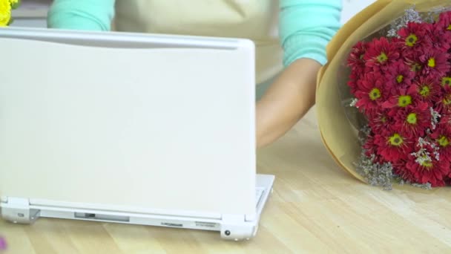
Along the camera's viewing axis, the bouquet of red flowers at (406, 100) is 137 centimeters out.
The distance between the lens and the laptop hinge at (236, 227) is 121 centimeters.
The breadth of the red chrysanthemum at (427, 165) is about 6 centimeters.
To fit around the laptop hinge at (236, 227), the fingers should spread 4 centimeters.
